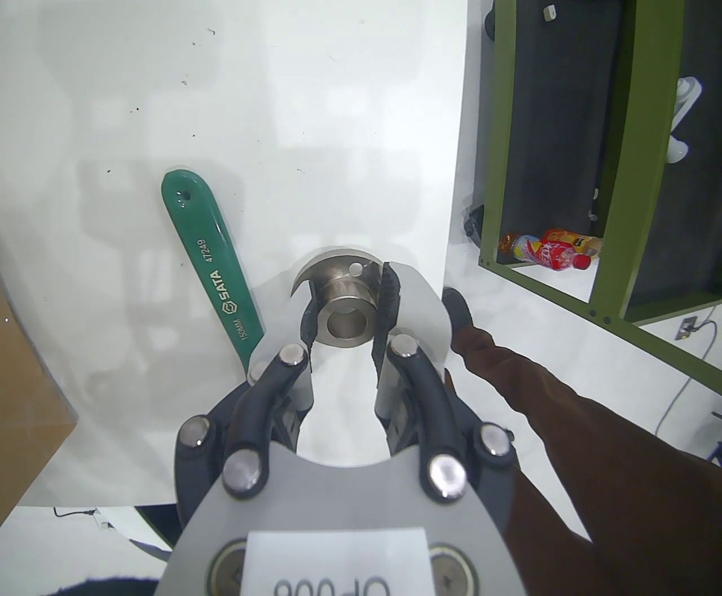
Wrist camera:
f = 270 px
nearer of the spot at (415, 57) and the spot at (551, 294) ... spot at (415, 57)
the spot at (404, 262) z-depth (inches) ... 6.0
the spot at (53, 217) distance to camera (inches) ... 4.8
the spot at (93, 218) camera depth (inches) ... 4.9
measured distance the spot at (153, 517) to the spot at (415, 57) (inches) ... 38.1
